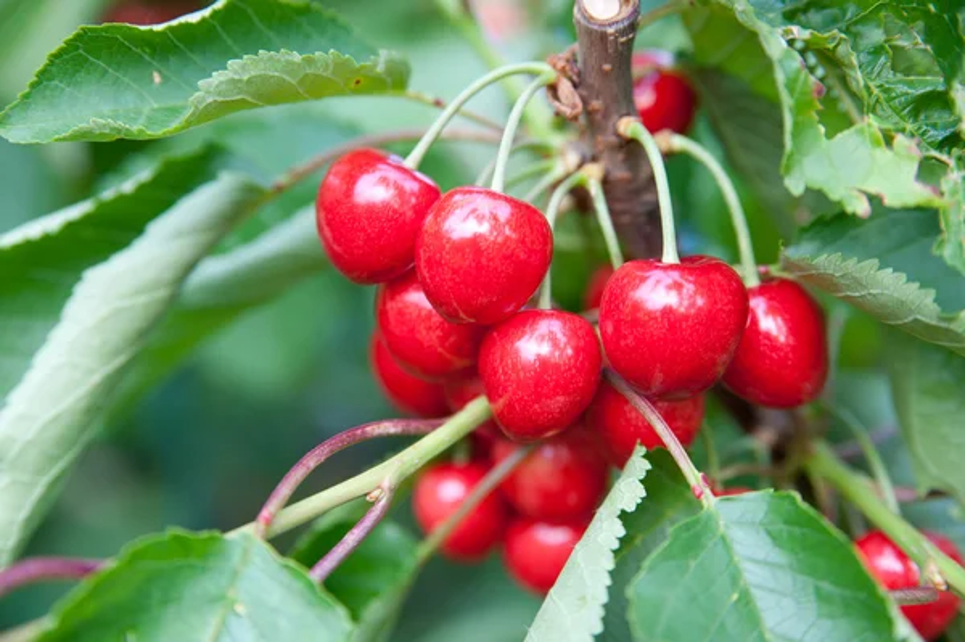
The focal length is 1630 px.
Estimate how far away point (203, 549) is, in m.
0.233
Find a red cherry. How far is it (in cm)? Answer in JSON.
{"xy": [673, 324], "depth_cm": 24.4}
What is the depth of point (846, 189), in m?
0.241
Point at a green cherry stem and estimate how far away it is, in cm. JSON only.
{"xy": [727, 193], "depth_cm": 27.4}
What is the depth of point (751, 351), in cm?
26.5
